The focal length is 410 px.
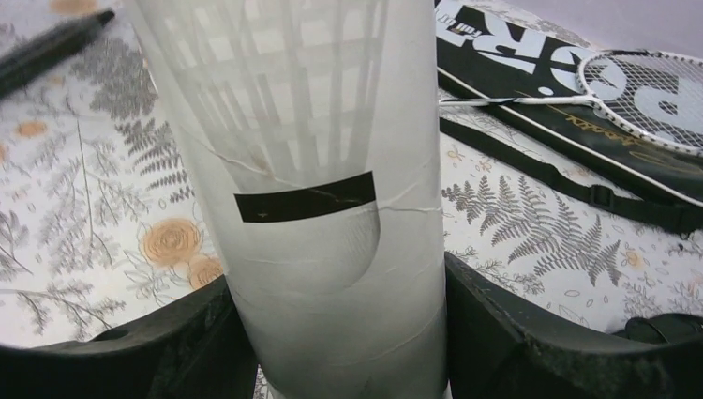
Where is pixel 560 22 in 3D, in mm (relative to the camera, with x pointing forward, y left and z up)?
(596, -308, 260)

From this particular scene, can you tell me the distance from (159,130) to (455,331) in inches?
12.93

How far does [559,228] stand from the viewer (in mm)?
339

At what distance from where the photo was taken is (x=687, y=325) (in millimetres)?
271

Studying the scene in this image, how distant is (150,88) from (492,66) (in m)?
0.367

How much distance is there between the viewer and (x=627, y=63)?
0.506 metres

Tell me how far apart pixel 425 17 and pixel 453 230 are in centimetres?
26.8

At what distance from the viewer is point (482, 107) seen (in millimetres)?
427

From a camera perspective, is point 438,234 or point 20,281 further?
point 20,281

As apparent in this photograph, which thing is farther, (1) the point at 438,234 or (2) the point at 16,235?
(2) the point at 16,235

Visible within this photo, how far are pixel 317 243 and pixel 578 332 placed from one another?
0.171 feet

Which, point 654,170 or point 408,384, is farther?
point 654,170

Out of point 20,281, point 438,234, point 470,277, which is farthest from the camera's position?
point 20,281

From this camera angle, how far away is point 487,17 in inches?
21.31

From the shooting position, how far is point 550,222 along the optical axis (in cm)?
34.3

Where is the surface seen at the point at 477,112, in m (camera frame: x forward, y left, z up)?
(0.426, -0.132, 0.091)

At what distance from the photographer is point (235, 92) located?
6.4cm

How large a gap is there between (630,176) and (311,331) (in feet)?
1.288

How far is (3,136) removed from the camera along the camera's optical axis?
0.333 meters

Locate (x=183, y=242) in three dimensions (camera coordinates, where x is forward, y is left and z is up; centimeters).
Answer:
(29.0, 12.1, -3.1)

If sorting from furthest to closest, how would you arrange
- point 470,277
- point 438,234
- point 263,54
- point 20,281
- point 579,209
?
1. point 579,209
2. point 20,281
3. point 470,277
4. point 438,234
5. point 263,54

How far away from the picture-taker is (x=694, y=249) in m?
0.343

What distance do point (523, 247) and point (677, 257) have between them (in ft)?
0.450
